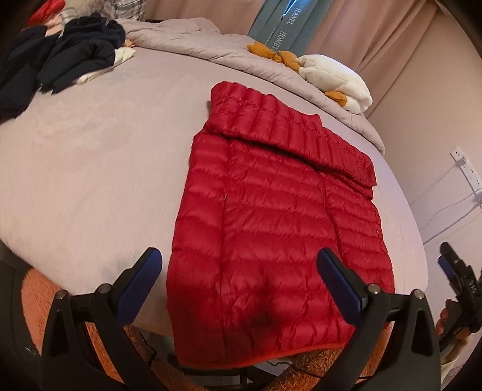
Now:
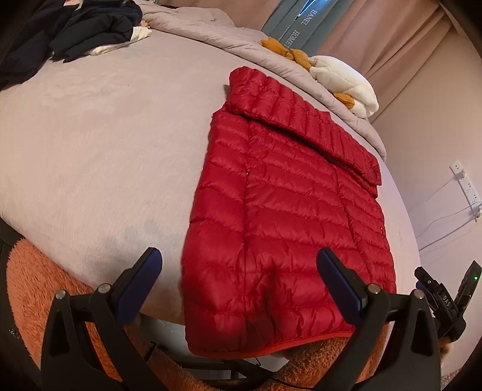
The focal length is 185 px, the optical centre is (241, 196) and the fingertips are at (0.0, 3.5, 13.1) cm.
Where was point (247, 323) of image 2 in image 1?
[225, 339]
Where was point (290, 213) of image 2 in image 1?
[268, 233]
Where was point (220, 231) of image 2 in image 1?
[197, 258]
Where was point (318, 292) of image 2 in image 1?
[297, 309]
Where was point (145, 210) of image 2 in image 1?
[133, 242]
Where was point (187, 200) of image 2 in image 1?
[169, 230]
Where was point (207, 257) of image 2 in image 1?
[186, 282]
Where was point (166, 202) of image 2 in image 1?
[150, 233]
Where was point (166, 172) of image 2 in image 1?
[149, 205]
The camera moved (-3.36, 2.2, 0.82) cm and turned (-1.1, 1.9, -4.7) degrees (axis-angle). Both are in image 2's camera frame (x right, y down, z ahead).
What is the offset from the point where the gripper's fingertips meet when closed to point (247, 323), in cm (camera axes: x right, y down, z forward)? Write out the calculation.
Match in image 1: (225, 339)
Lens distortion: too large to triangulate
Estimated depth ≈ 12.3 cm
Right of the camera ≈ 0.5 cm
Down from the camera ≈ 10.2 cm
From the fingertips = (right, down, depth) - fingertips = (0.5, 10.2, 12.3) - (0.0, 3.5, 13.1) = (0.5, 6.7, -0.8) cm
Between the fingers? no
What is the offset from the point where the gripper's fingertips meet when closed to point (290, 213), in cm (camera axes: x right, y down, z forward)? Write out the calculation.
Match in image 1: (268, 233)
Lens distortion: small
With the camera's turn undone = (268, 233) rotated by (1.1, -1.9, 4.7) degrees = (259, 231)
Disparity in x = 259 - 290 = -31 px
Pixels from centre = 259 - 241 = 18 px
Depth = (focal length * move right - pixels from centre * move ahead) / disparity = (185 * (-3.36) - 18 * 0.82) / (-31) = (-621.6 - 14.76) / (-31) = -636.36 / (-31) = 20.5 cm
Right of the camera ≈ 5.6 cm
Down from the camera ≈ 1.9 cm
From the fingertips = (right, down, depth) - fingertips = (5.6, 1.9, 20.5) - (0.0, 3.5, 13.1) = (5.6, -1.6, 7.4) cm
Between the fingers? no
